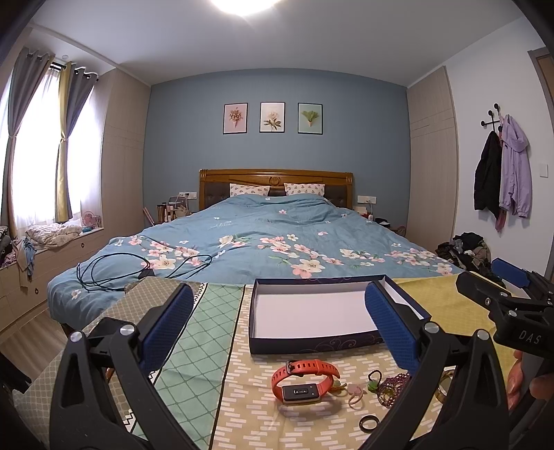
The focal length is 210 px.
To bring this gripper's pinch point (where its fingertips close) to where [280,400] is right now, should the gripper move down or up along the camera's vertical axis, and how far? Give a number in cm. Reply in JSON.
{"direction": "down", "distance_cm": 16.1}

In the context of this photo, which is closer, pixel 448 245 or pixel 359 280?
pixel 359 280

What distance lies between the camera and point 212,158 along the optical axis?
2.456 meters

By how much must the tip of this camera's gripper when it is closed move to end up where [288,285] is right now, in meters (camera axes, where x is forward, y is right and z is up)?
(0.305, 0.021, -0.095)

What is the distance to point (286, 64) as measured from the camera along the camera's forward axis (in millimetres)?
2144

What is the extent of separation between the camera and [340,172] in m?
2.404

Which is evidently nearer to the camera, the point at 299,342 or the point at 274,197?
the point at 299,342

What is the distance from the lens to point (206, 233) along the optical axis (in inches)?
45.74

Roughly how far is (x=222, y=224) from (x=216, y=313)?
0.955m

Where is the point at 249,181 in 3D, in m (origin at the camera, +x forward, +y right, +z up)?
(2.397, -0.332, 0.478)

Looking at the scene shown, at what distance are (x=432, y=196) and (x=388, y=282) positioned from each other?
2.206 m

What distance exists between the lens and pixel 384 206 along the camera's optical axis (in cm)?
252.3

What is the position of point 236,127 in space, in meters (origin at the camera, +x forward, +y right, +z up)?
(2.380, -0.518, 1.171)

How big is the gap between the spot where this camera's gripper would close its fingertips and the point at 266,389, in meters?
0.174

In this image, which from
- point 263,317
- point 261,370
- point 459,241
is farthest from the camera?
point 459,241

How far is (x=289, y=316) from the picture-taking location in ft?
1.160

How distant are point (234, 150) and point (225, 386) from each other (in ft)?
8.309

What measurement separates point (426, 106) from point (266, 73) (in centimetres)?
205.2

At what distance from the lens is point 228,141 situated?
7.922 feet

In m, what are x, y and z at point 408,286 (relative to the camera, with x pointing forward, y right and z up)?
(0.430, 0.314, -0.152)

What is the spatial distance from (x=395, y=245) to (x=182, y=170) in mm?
2499

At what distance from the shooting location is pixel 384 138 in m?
2.350

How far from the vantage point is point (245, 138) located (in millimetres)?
2406

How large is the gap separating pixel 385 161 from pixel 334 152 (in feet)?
2.286

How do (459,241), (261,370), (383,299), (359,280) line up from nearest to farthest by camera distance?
(383,299), (261,370), (359,280), (459,241)

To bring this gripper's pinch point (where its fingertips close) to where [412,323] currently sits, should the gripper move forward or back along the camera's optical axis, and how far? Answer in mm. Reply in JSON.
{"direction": "back", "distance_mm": 64}
